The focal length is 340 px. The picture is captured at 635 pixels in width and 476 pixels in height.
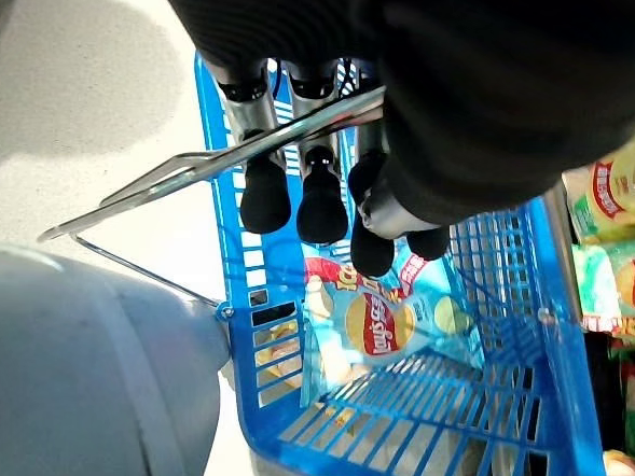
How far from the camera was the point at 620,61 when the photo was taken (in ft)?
0.15

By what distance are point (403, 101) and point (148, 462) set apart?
15.0cm

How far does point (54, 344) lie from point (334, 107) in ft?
0.40

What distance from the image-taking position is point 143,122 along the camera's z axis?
671mm

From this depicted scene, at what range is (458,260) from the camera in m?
0.39

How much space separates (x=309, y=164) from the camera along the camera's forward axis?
14.3 cm

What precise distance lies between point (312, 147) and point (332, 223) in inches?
1.46

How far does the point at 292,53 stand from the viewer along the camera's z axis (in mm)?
81

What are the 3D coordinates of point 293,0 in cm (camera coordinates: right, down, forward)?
(-0.4, -4.4, 6.4)

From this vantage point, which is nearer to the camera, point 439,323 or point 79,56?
point 439,323

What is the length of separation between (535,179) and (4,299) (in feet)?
0.51

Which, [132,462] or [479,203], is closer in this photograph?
[479,203]

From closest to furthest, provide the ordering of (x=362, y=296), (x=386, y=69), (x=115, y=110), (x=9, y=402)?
(x=386, y=69) → (x=9, y=402) → (x=362, y=296) → (x=115, y=110)

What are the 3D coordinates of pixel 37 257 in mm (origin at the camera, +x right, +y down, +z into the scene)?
(-114, 8, 138)

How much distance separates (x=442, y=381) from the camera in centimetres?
33.9

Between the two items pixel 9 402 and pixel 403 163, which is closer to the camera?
pixel 403 163

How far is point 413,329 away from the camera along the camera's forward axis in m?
0.37

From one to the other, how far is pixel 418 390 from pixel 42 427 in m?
0.32

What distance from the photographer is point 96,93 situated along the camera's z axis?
0.68 meters

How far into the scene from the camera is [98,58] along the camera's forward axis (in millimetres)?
693

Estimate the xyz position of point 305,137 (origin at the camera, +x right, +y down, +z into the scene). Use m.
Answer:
(-0.004, -0.032, 0.109)

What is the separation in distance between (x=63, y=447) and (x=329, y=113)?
0.431 ft

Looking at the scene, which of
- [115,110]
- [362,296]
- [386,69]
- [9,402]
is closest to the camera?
[386,69]
